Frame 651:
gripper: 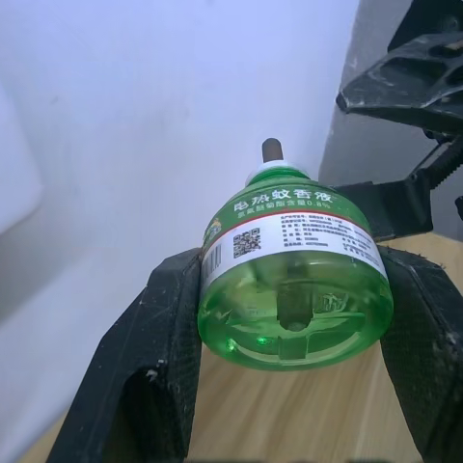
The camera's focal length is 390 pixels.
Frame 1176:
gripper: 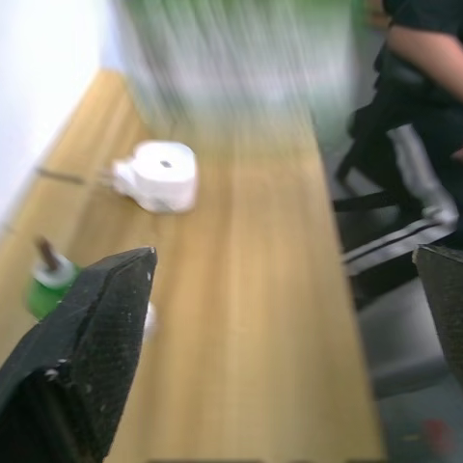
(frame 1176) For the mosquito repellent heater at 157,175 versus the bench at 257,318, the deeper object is the mosquito repellent heater.
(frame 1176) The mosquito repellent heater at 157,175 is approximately 3.2 inches in width.
